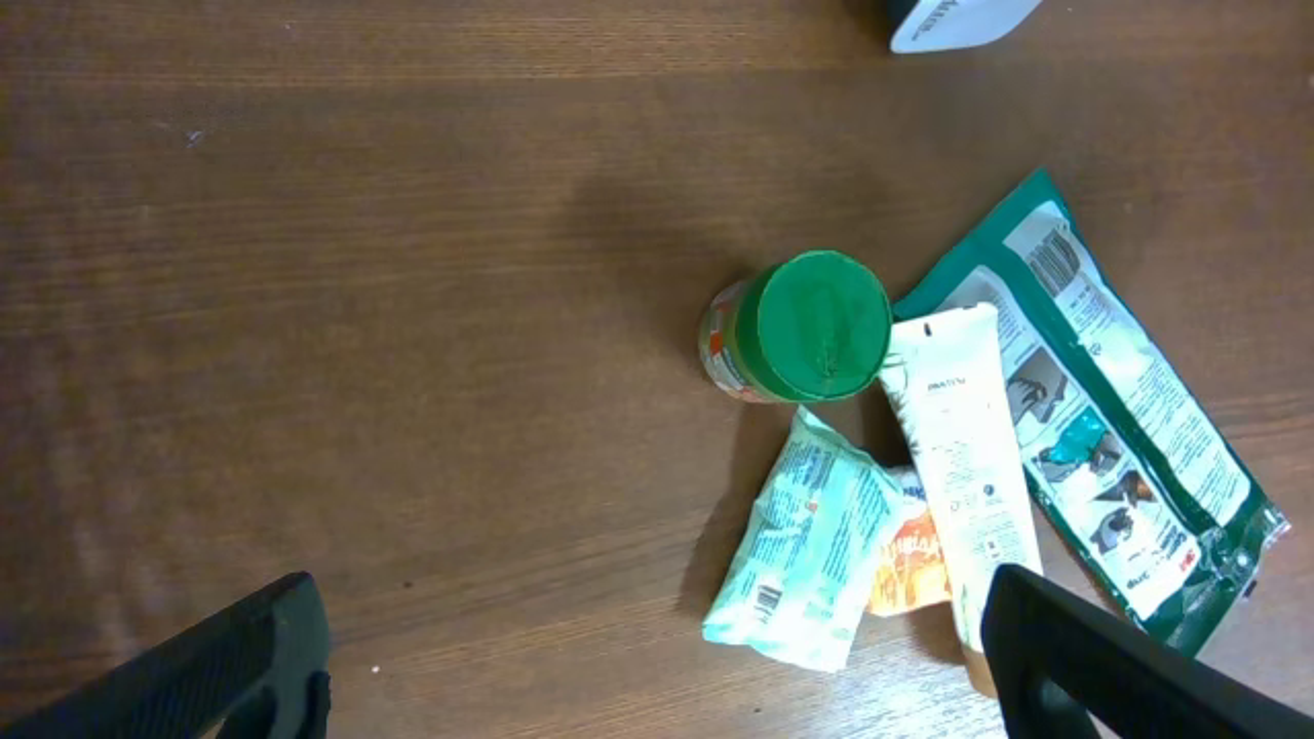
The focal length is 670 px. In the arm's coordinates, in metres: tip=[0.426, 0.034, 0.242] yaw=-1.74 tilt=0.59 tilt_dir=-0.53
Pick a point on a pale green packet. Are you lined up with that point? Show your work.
Pale green packet: at (795, 592)
Spot straight below the gripper: (542, 477)
Gap right in the image ≈ 0.127 m
Gap up in the image ≈ -0.057 m
Image right, in the arm's axes = (cos(yaw), sin(yaw)) = (cos(-1.74), sin(-1.74)) = (-0.168, -0.986)
Image up, in the arm's axes = (-sin(yaw), cos(yaw)) = (0.986, -0.168)
Move = gap right × image right + gap up × image up = 0.127 × (-0.168, -0.986) + (-0.057) × (0.986, -0.168) = (-0.078, -0.116) m
Target = tip + move = (0.426, 0.034) + (-0.078, -0.116) = (0.348, -0.082) m
Distance to move = √((-0.078)² + (-0.116)²) = 0.140 m
Lined up (within 0.02 m)? 0.140 ≥ 0.02, so no
